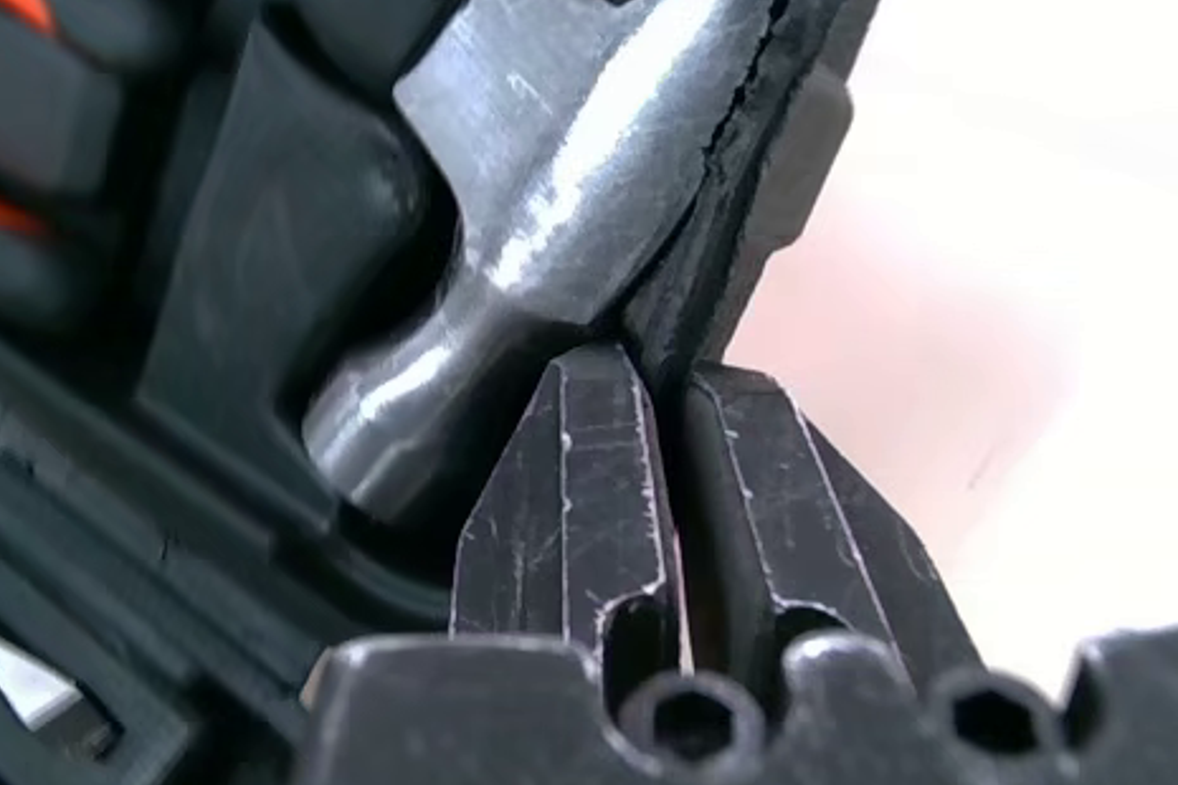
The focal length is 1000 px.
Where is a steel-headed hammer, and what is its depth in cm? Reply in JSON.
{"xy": [571, 181], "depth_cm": 8.4}
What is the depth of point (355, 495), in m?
0.10
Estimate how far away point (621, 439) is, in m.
0.07
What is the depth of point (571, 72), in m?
0.08
